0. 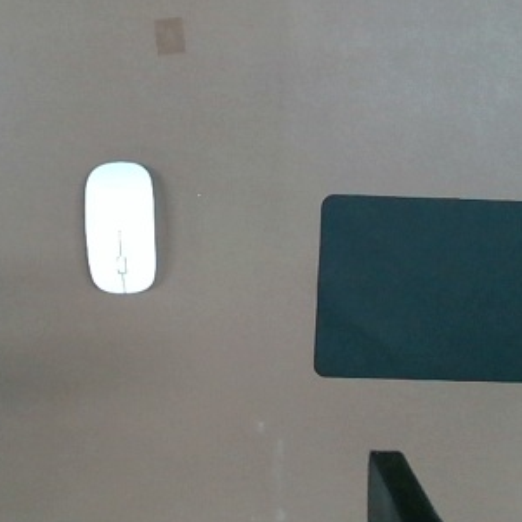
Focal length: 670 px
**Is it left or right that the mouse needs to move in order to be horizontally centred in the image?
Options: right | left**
right

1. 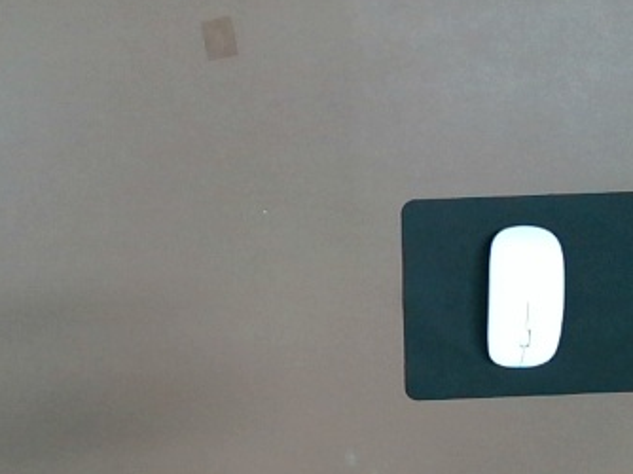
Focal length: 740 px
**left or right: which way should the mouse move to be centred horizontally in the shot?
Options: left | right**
left

